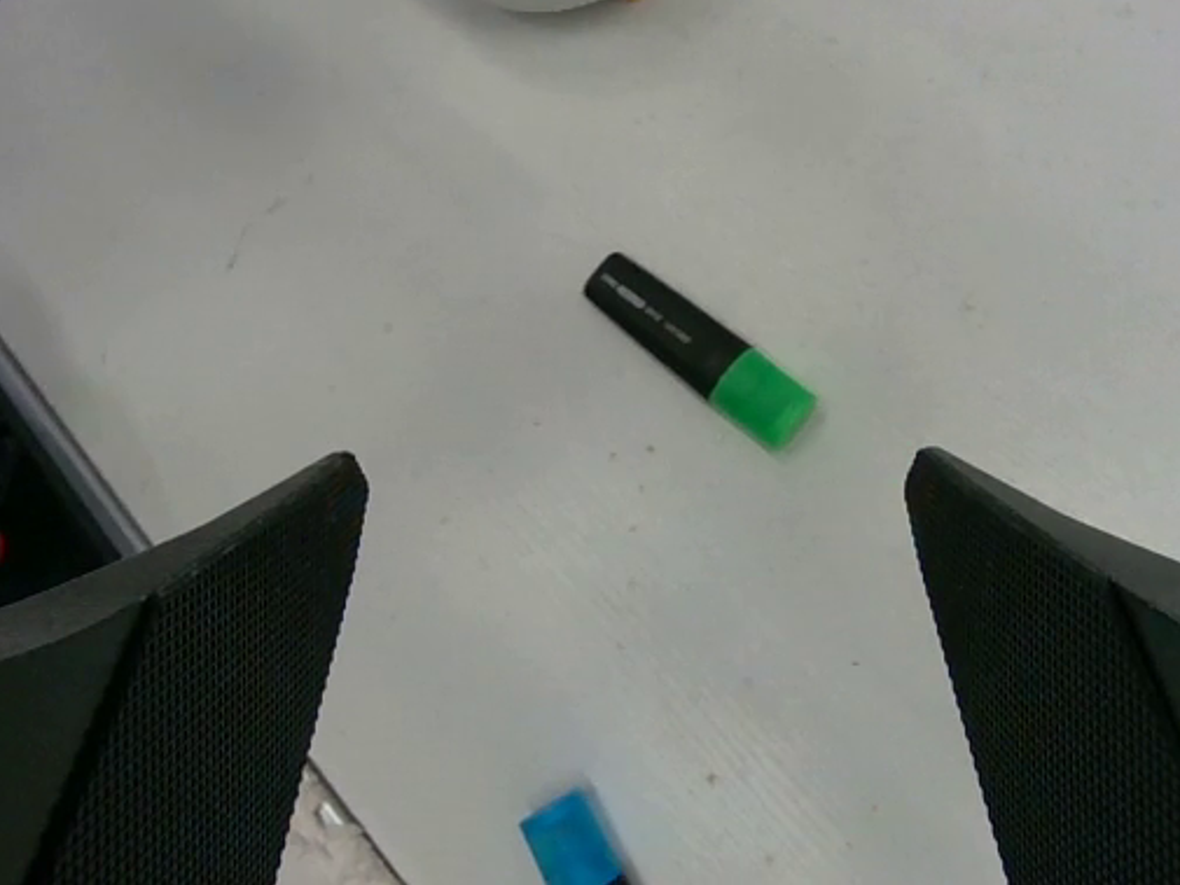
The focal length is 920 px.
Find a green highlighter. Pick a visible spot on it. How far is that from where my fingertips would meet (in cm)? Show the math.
Where the fingertips would meet: at (636, 454), depth ≈ 14.9 cm
Green highlighter: at (716, 363), depth ≈ 35.1 cm
Ahead = object depth − fingertip depth = 35.1 − 14.9 = 20.2 cm
Right of the fingertips ≈ 2.9 cm
Down from the fingertips ≈ -1.0 cm
Total distance = √(ahead² + right² + down²) = √(20.2² + 2.9² + (-1.0)²) = 20.4 cm
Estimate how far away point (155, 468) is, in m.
0.43
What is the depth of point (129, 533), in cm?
41.9
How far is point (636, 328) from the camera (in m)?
0.37
